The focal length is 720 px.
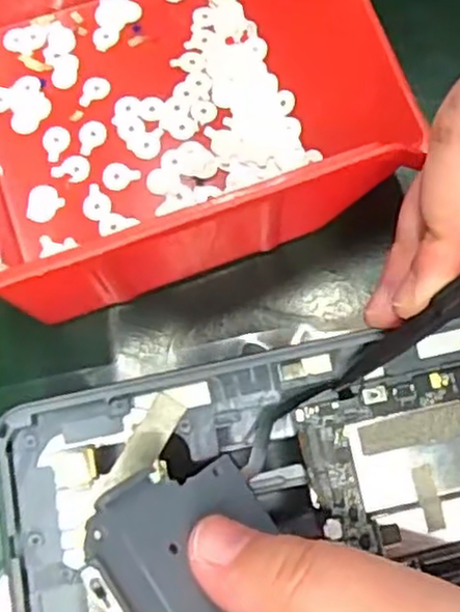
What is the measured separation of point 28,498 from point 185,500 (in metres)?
0.04

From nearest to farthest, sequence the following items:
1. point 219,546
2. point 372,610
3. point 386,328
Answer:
point 372,610 < point 219,546 < point 386,328

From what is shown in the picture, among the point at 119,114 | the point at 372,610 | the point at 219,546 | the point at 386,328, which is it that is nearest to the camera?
the point at 372,610

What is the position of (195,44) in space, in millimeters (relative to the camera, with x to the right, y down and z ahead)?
(-12, -94, 251)

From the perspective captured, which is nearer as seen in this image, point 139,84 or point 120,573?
point 120,573

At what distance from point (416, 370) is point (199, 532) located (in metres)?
0.07

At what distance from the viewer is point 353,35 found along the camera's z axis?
0.22m

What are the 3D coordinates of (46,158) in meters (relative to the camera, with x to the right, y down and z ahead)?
(-0.060, -0.050, 0.244)

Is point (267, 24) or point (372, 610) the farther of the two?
point (267, 24)

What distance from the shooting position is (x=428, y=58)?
0.25 meters

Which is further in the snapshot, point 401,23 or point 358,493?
point 401,23

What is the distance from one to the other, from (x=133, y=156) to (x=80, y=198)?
22 millimetres

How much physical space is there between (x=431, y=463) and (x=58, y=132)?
0.525ft

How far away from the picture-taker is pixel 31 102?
24.9 cm

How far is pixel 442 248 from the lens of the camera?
0.16 m

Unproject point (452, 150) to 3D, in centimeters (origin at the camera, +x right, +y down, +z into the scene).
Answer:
(4.9, -3.4, 15.3)

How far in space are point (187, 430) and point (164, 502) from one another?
3.1cm

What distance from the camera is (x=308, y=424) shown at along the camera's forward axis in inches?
7.06

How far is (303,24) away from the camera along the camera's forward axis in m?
0.23

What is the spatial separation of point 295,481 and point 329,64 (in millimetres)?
134

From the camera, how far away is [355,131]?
0.22m

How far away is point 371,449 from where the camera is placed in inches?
6.97

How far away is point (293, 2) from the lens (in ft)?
0.78
